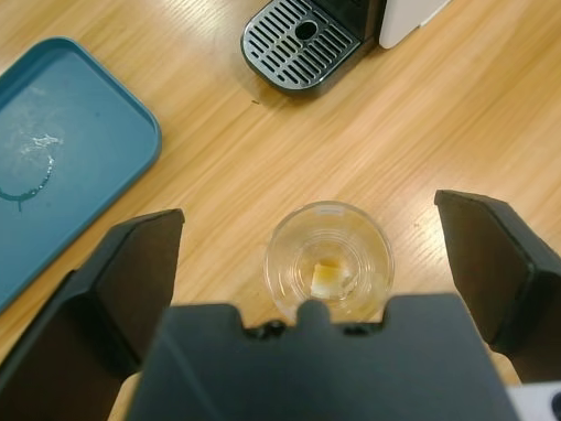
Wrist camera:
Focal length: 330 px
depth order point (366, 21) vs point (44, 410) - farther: point (366, 21)
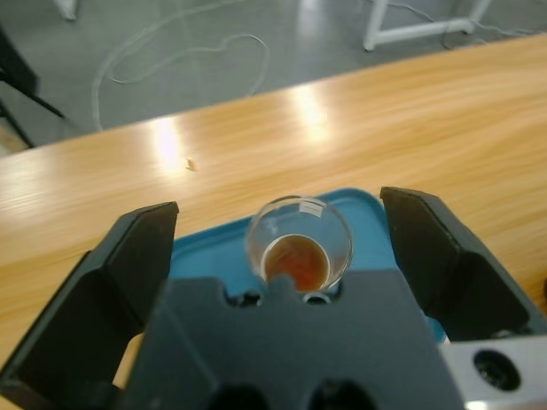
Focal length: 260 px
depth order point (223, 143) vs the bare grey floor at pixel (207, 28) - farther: bare grey floor at pixel (207, 28)
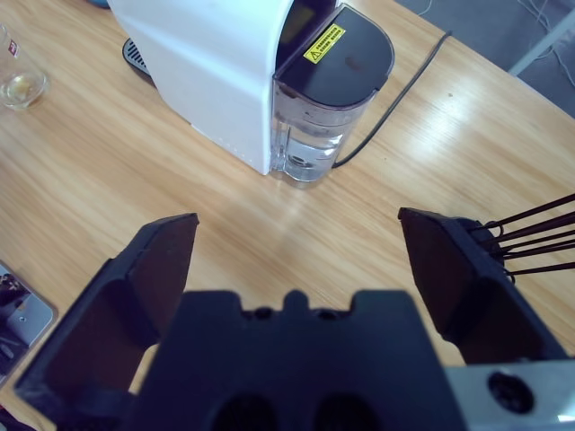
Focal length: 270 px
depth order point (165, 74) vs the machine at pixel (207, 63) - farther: point (165, 74)
